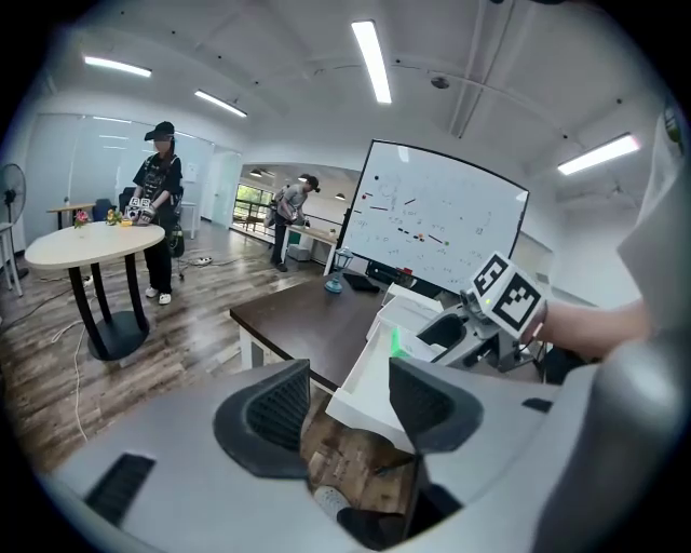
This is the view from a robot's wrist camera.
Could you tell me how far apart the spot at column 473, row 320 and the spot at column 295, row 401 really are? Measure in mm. 233 millimeters
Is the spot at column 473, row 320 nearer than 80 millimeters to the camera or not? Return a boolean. false
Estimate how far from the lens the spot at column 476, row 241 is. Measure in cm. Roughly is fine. 92 centimeters
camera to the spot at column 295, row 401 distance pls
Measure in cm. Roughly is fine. 7 centimeters
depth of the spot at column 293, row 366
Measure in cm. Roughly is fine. 8 centimeters
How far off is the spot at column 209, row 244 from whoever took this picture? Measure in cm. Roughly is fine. 274 centimeters
